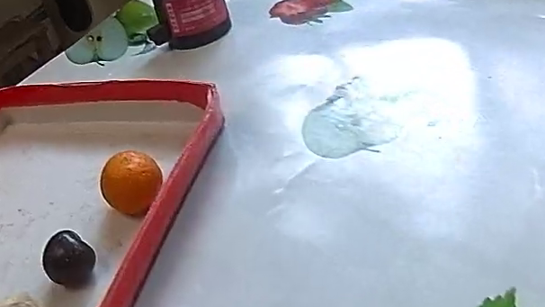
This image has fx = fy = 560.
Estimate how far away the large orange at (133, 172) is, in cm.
30.2
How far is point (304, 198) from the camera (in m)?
0.285
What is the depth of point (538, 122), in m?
0.297
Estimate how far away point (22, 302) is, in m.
0.231
